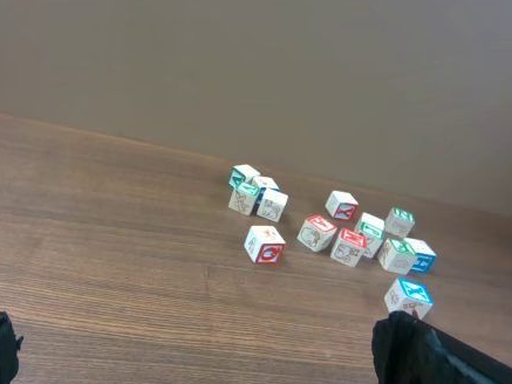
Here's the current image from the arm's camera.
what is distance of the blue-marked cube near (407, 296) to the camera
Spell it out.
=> Thirty-eight centimetres
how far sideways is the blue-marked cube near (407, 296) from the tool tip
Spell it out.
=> Twenty-one centimetres to the right
